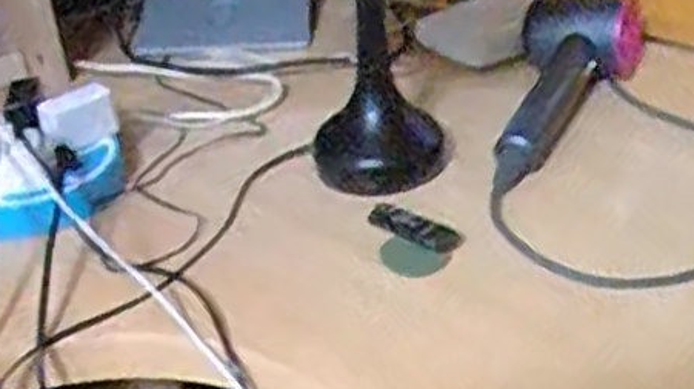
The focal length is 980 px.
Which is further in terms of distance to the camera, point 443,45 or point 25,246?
point 443,45

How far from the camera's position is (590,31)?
35.10 inches

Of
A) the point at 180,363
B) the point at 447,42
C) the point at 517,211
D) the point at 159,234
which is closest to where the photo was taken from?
the point at 180,363

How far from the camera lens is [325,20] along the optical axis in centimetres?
114.7

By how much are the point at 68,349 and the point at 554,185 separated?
1.422ft

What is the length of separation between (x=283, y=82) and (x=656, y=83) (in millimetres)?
406

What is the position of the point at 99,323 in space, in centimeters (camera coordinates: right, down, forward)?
(-17.0, 8.9, 68.0)

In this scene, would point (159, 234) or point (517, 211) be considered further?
point (517, 211)

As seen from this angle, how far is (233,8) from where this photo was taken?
1154mm

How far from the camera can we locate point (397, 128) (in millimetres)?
793

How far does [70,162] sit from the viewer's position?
798mm

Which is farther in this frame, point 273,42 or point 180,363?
point 273,42

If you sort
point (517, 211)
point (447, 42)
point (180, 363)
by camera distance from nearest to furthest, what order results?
1. point (180, 363)
2. point (517, 211)
3. point (447, 42)

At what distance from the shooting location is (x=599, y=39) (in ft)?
2.917

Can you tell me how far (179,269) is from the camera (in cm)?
74.2

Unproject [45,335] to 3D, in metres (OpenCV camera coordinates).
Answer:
(-0.203, 0.095, 0.667)

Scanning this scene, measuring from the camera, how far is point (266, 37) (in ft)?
3.783

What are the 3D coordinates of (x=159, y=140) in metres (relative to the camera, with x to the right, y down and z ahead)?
(-0.170, -0.049, 0.894)

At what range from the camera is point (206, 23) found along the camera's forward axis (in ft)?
3.751

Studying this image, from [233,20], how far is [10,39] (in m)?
0.256

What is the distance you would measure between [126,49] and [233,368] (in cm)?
59.0

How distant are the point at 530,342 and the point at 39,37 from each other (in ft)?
2.078

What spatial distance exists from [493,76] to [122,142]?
36.0 cm
